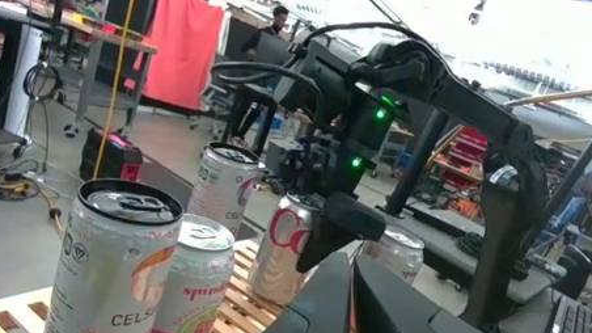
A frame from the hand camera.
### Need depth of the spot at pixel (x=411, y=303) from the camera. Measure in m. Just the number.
0.07

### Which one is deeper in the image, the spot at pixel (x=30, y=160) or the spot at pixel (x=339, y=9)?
spot at pixel (x=339, y=9)

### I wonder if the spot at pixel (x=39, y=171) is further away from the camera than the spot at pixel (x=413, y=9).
Nope

